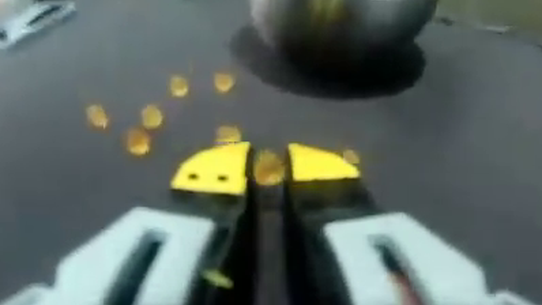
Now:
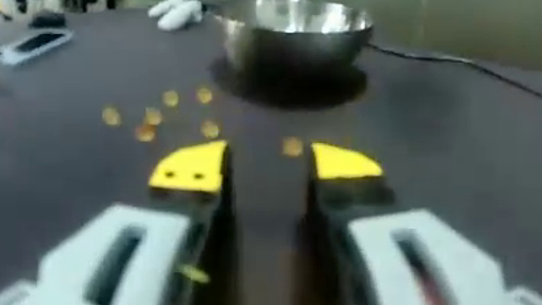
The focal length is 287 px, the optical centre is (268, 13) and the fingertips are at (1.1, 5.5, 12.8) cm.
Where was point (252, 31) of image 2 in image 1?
out of view
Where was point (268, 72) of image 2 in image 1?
[305, 46]
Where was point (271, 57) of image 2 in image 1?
[310, 26]
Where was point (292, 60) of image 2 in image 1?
[334, 31]
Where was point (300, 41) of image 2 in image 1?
[346, 6]
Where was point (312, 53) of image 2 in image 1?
[361, 23]
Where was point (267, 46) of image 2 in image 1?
[305, 12]
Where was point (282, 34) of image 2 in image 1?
out of view
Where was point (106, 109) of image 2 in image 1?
[92, 107]
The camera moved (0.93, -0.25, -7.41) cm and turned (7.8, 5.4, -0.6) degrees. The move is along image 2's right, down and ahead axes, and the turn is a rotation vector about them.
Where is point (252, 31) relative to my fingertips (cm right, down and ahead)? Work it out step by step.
Match in image 1: out of view, so can't triangulate
Depth by eye ≈ 26.8 cm
Right of the camera = (x − centre x) × depth / focal length = (252 − 268) × 26.8 / 287 = -1.5 cm
Down from the camera = (y − centre y) × depth / focal length = (31 − 13) × 26.8 / 287 = 1.7 cm
Offset = (right, down, depth) − fingertips = (-1.5, 1.7, 26.8) − (1.1, 5.5, 12.8) = (-2.6, -3.8, 14.0) cm
Between the fingers? no
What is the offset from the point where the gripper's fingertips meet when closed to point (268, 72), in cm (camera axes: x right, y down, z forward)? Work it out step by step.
Match in image 1: (305, 46)
Lens distortion: too large to triangulate
Depth by eye ≈ 29.3 cm
Right of the camera ≈ 0.0 cm
Down from the camera ≈ 6.2 cm
Offset = (right, down, depth) − fingertips = (0.0, 6.2, 29.3) − (1.1, 5.5, 12.8) = (-1.1, 0.7, 16.5) cm
Between the fingers? no
